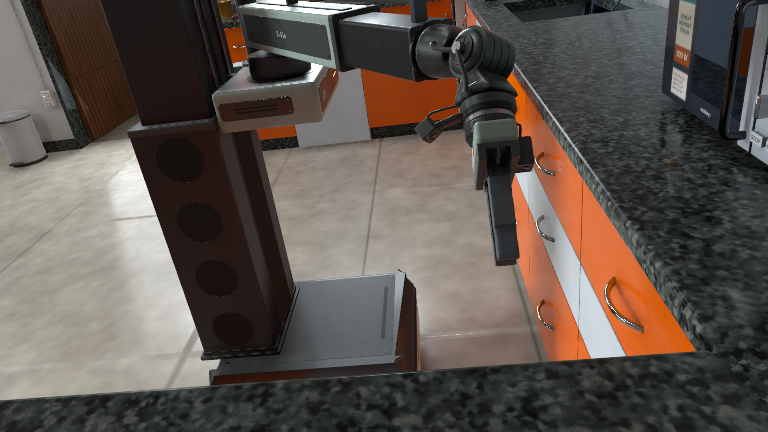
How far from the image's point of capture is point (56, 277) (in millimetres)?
2656

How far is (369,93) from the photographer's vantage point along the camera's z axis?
358.8cm

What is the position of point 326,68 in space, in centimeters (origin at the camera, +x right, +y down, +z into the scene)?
(-13.7, -35.3, 136.9)

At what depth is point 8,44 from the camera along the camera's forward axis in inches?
163.09

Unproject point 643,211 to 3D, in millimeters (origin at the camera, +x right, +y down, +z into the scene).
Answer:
(353, -6, 780)

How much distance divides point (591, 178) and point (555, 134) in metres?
0.254

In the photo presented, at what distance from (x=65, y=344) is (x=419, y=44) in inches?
78.95

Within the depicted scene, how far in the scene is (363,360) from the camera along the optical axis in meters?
1.468

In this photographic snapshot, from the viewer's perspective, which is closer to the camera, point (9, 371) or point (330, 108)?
point (9, 371)

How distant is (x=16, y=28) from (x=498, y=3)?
348.8 centimetres

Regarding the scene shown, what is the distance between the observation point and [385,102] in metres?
3.610

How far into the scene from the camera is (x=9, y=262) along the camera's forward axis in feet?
9.386

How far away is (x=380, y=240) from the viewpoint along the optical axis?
2.567m

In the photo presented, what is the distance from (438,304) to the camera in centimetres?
208.8

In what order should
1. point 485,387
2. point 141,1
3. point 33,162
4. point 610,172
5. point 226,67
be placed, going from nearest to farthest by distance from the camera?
point 485,387 → point 610,172 → point 141,1 → point 226,67 → point 33,162

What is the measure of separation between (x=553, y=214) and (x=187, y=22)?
91.6 centimetres

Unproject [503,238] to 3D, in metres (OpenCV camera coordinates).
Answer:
(0.134, 0.025, 0.643)

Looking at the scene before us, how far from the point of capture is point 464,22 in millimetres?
3372

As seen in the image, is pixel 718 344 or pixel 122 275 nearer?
pixel 718 344

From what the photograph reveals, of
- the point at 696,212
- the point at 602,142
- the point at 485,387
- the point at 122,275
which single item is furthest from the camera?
the point at 122,275

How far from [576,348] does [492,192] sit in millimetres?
726

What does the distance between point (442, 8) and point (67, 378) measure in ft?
8.709

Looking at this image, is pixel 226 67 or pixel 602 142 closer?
pixel 602 142
